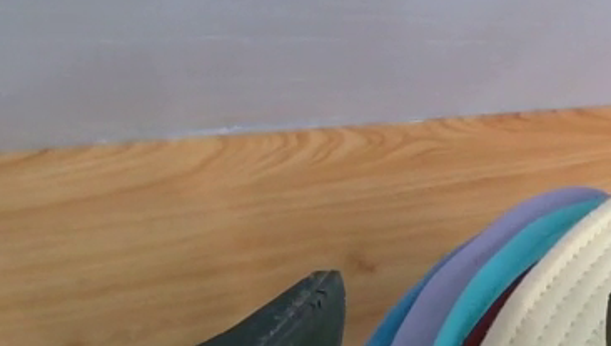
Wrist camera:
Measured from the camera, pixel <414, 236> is 17.0 inches away.
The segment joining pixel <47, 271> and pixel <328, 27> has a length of 6.5 inches.
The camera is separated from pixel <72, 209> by 14.4 inches.
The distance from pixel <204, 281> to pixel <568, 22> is 10.0 inches.
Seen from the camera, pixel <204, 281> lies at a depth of 14.6 inches.
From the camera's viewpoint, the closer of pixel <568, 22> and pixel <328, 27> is pixel <328, 27>.
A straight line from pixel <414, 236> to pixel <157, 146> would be 6.0 inches long.
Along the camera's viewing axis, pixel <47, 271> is 13.7 inches out.
